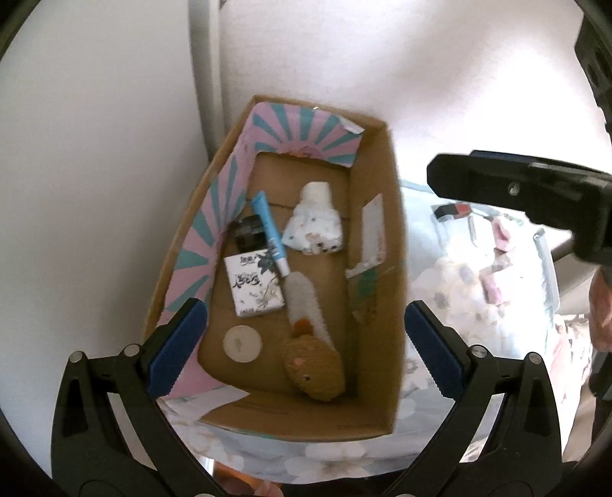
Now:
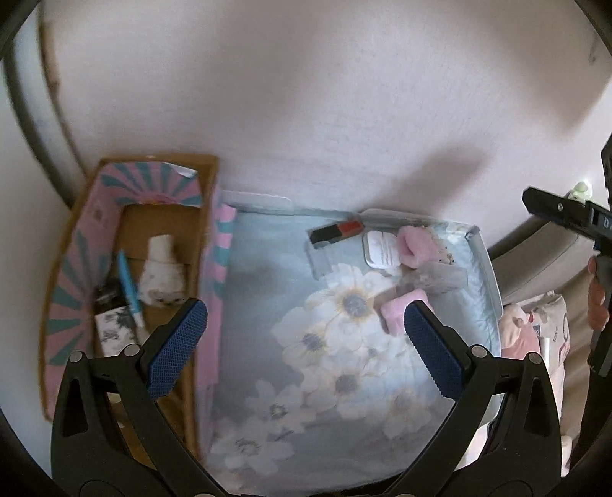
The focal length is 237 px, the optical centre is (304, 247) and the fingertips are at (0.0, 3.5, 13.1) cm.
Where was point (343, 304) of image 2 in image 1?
[459, 272]
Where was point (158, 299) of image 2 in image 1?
[318, 243]
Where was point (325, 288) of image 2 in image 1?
[447, 256]
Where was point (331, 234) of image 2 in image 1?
[450, 212]
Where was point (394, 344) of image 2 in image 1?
[491, 313]
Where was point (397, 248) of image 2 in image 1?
[493, 233]
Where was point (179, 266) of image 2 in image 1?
[338, 215]
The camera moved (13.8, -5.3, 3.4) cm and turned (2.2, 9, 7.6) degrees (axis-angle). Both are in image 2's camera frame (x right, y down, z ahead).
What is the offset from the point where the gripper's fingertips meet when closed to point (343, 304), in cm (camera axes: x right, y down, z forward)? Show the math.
Same point in image 1: (459, 272)
Lens distortion: too large to triangulate
Estimated depth ≈ 29.8 cm
Right of the camera ≈ 5.0 cm
Down from the camera ≈ 7.3 cm
Offset = (right, down, depth) − fingertips = (5.0, 7.3, 29.8) − (0.0, 3.5, 13.1) = (5.0, 3.8, 16.7) cm
Would the fingertips close on that exact spot? no
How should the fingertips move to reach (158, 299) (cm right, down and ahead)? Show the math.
Same point in image 1: (318, 243)
Lens distortion: too large to triangulate
Estimated depth ≈ 23.3 cm
Right of the camera ≈ -16.9 cm
Down from the camera ≈ 5.9 cm
Offset = (right, down, depth) − fingertips = (-16.9, 5.9, 23.3) − (0.0, 3.5, 13.1) = (-16.9, 2.4, 10.2) cm
Would the fingertips close on that exact spot? no
